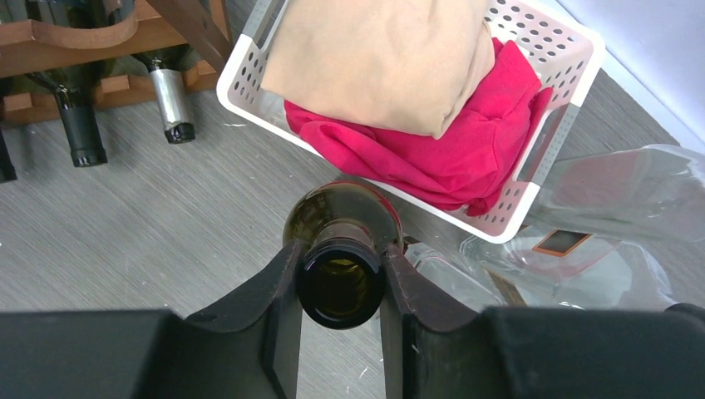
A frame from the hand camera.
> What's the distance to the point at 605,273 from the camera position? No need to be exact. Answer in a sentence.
I'd estimate 218 millimeters.
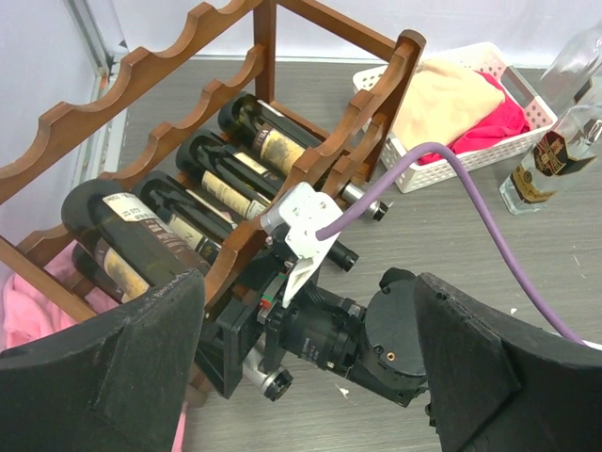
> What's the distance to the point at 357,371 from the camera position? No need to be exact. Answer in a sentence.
I'd estimate 292 millimeters.
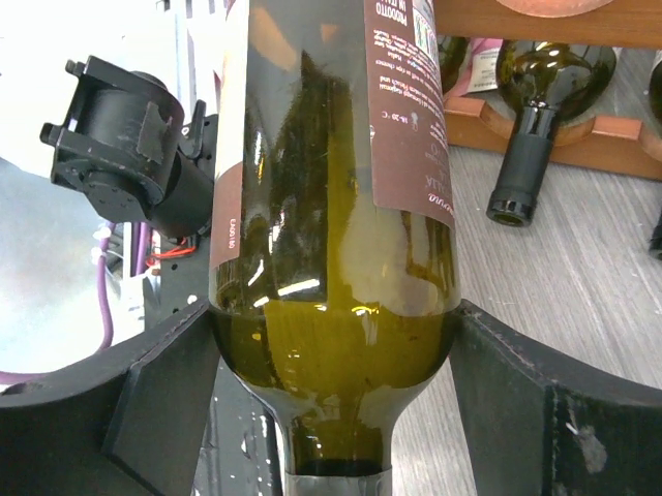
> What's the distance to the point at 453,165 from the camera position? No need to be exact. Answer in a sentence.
I'd estimate 345 millimeters.
